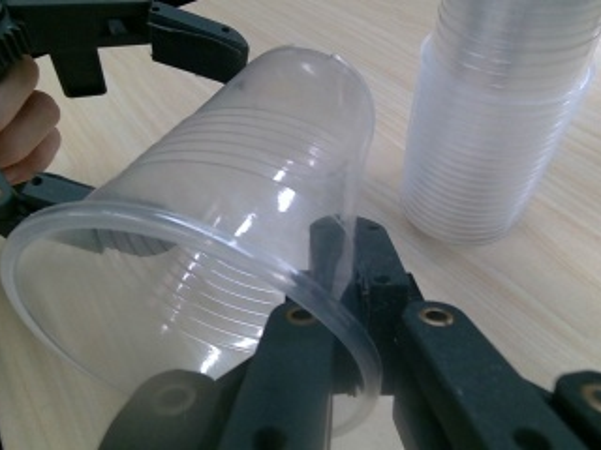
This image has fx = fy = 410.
Point to any cup.
=> <220, 244>
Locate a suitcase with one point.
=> The camera can't see the suitcase from here.
What's the distance to pixel <600, 59> from the camera position? Use a full sentence.
=> Pixel <600, 59> has a depth from the camera of 32.8 centimetres.
